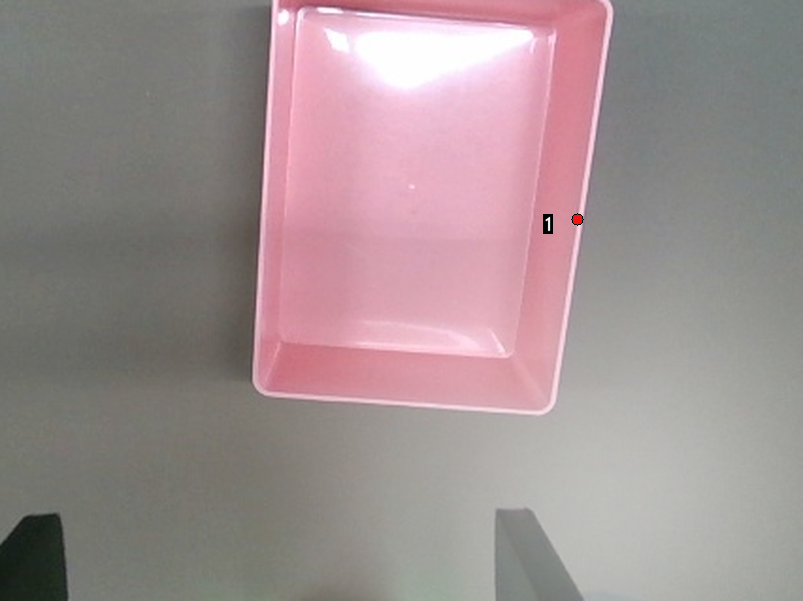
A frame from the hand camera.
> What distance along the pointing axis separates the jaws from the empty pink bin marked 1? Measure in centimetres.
39.8 centimeters.
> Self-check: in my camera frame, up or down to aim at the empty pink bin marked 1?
Up.
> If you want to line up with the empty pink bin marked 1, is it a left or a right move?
Right.
